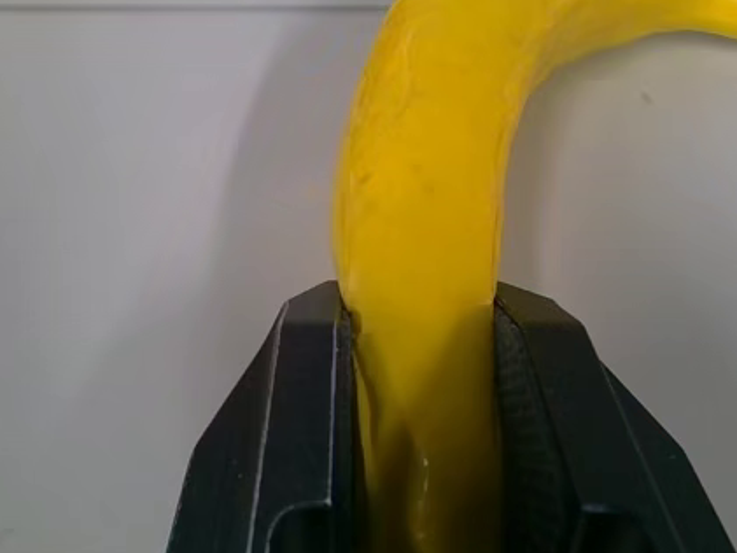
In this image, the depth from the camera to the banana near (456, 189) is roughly 0.087 metres.
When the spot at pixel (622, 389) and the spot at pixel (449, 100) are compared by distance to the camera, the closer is the spot at pixel (622, 389).
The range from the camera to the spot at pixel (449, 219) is 0.085 metres.
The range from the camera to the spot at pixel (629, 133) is 0.146 metres.
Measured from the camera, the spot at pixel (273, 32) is 0.159 metres away.
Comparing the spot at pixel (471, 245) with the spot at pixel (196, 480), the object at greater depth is the spot at pixel (471, 245).
